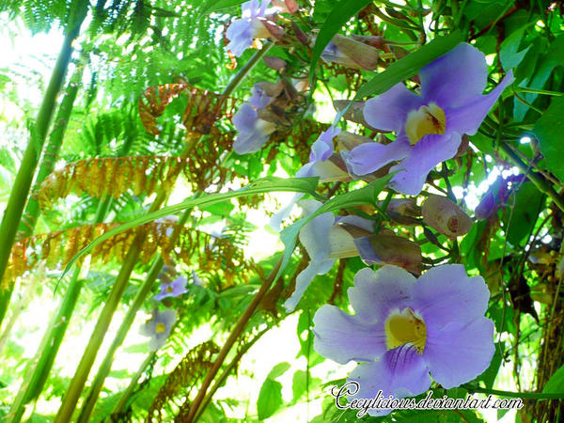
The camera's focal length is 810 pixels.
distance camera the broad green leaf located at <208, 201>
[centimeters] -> About 32.4 centimeters.
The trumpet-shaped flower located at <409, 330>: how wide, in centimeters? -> I'd estimate 7.4 centimeters.
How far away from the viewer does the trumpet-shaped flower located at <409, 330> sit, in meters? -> About 0.356 meters.
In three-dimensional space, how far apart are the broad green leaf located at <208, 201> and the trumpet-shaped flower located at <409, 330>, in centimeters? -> Close to 10.7 centimeters.
